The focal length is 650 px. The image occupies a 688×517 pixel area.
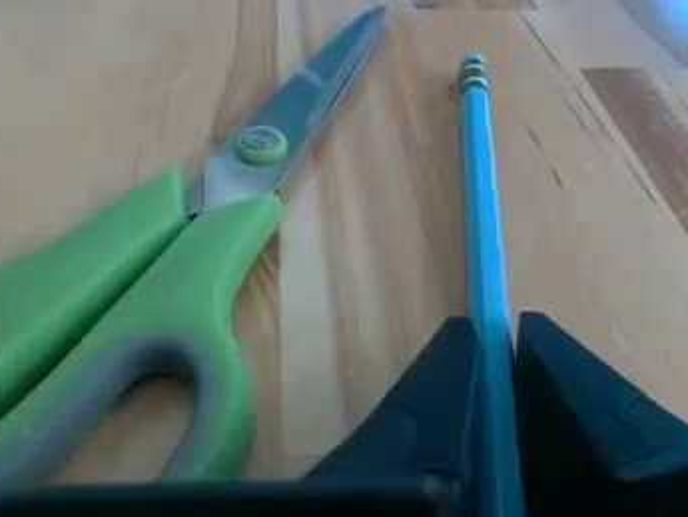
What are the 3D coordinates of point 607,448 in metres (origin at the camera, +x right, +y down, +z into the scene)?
(0.026, 0.018, 0.061)

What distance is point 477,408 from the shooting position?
0.267ft

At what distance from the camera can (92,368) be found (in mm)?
112

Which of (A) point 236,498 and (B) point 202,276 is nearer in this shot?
(A) point 236,498

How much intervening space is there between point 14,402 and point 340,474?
74mm

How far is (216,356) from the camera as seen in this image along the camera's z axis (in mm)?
112

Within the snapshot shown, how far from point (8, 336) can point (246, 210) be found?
0.047 m

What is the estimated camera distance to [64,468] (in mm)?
107

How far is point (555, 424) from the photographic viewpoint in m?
0.072

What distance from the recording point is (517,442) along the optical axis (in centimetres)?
8.9

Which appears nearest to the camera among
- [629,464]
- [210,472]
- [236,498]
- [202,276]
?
[236,498]

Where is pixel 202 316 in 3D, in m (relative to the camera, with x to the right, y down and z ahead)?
(-0.024, 0.010, 0.118)

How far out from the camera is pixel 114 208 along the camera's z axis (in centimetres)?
13.7

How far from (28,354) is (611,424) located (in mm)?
94

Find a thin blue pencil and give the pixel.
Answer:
[475,210]

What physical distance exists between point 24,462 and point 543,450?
0.243 ft

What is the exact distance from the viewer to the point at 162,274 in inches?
4.95

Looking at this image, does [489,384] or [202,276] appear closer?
[489,384]
